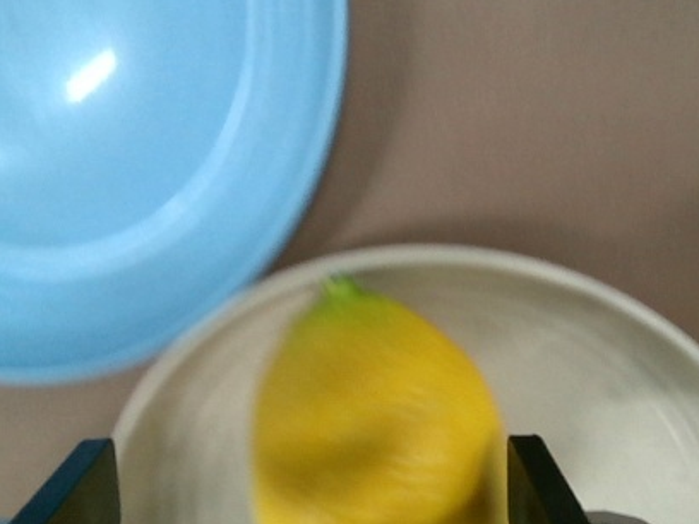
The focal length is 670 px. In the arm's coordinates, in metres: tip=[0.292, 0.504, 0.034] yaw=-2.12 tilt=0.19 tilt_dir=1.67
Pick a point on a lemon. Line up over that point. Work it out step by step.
Lemon: pixel (381, 461)
Spot straight below the gripper: (315, 445)
Error right in the image ≈ 0.017 m
Error up in the image ≈ 0.003 m
Image right, in the arm's axes = (cos(yaw), sin(yaw)) = (cos(-2.12), sin(-2.12)) = (-0.522, -0.853)
Image up, in the arm's axes = (-sin(yaw), cos(yaw)) = (0.853, -0.522)
Move = error right × image right + error up × image up = 0.017 × (-0.522, -0.853) + 0.003 × (0.853, -0.522) = (-0.006, -0.016) m
New position = tip + move = (0.292, 0.504) + (-0.006, -0.016) = (0.286, 0.488) m
Distance to move = √((-0.006)² + (-0.016)²) = 0.017 m
Already lined up (within 0.02 m)? 0.017 < 0.02, so yes
